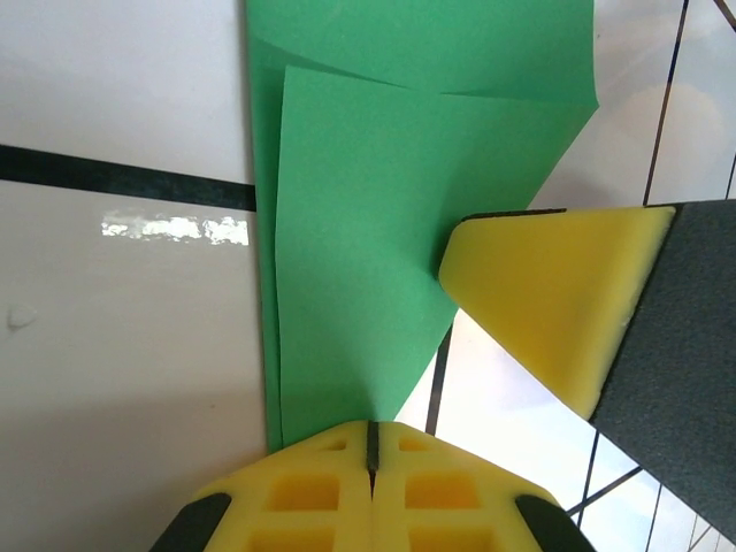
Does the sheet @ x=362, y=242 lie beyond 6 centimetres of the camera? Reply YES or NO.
YES
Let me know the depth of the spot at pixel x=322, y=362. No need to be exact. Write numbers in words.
eight centimetres
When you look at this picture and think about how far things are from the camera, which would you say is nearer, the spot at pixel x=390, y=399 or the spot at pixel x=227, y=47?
the spot at pixel x=227, y=47
